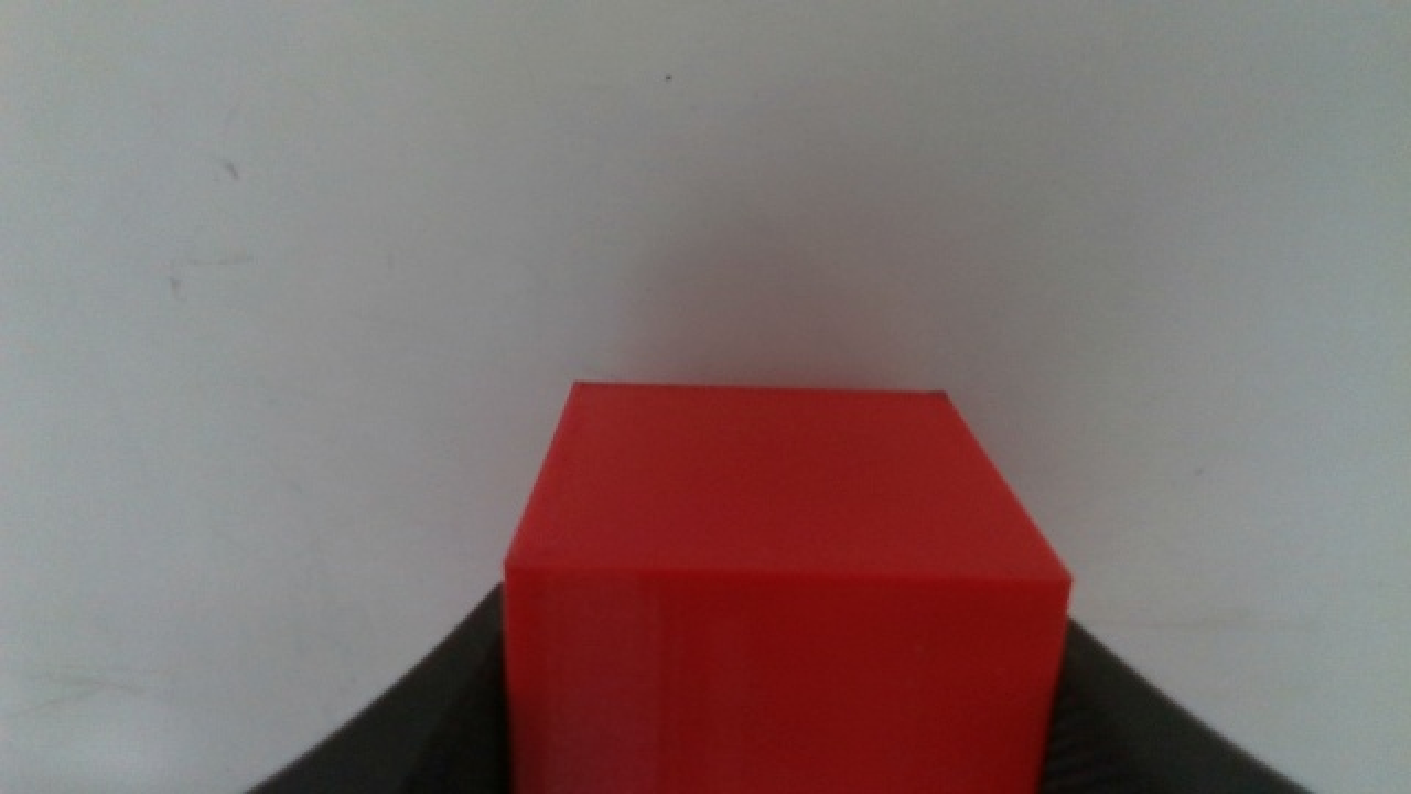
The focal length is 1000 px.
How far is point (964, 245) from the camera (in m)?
0.138
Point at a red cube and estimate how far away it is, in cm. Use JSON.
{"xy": [785, 576], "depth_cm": 9.3}
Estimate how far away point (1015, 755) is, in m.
0.097
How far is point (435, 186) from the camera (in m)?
0.141
